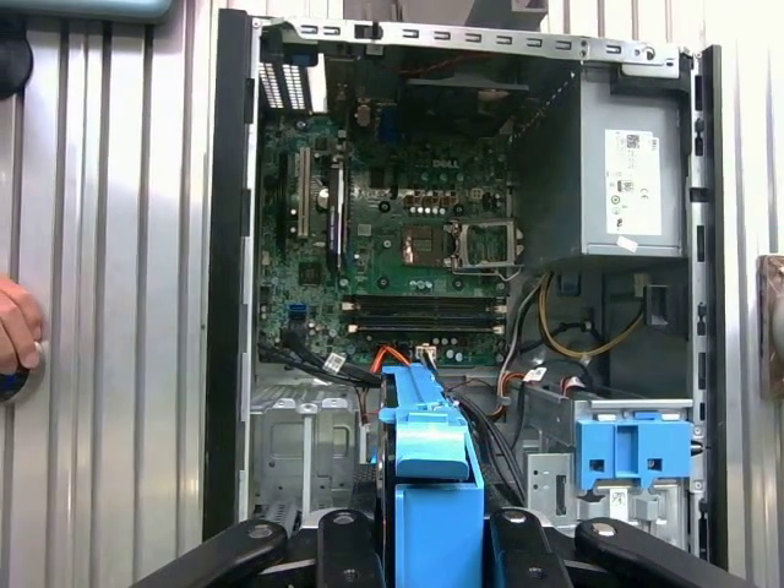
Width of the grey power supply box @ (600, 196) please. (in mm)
I'd say 144 millimetres.

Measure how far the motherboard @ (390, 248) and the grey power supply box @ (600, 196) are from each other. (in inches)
The distance is about 7.9 inches.

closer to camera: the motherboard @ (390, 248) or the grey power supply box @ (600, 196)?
The grey power supply box is in front.

